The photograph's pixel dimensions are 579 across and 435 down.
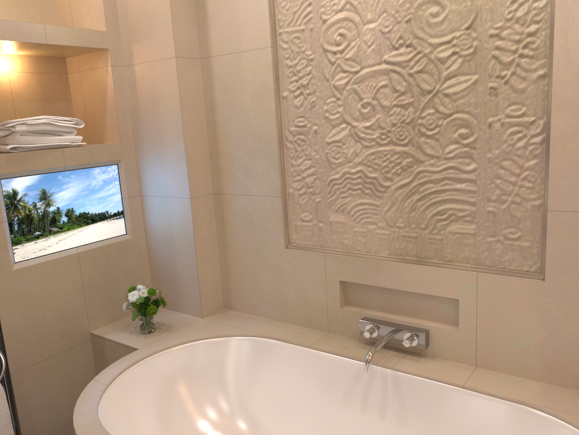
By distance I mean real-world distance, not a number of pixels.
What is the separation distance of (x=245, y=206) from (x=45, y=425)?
4.36 ft

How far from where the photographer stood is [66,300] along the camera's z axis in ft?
7.54

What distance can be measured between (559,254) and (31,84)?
7.98ft

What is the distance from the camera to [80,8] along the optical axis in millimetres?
2459

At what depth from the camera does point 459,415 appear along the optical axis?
5.67 ft

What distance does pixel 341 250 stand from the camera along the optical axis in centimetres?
213

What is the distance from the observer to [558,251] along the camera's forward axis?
1.62 metres

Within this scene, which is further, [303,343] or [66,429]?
[66,429]

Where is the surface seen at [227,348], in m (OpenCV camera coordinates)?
(-0.28, 0.59, 2.27)

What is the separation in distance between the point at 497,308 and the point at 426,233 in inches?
14.2

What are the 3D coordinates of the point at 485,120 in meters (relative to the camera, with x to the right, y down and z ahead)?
(0.66, -0.33, 1.69)

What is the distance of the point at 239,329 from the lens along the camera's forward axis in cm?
233

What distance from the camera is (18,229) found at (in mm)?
2126

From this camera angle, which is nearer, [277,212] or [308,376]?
[308,376]

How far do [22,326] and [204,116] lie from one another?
122 centimetres

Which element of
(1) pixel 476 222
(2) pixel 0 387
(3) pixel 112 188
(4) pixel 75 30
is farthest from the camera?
(3) pixel 112 188

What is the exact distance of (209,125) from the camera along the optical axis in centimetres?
241

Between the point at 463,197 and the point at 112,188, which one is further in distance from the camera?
the point at 112,188

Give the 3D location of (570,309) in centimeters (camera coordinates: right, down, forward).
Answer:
(91, 30, 163)

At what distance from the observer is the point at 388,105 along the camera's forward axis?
189cm

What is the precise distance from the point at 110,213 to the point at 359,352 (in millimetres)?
1370

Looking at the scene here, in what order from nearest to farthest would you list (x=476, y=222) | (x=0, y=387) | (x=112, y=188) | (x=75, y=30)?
(x=476, y=222) < (x=0, y=387) < (x=75, y=30) < (x=112, y=188)

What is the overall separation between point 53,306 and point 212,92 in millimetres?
1213
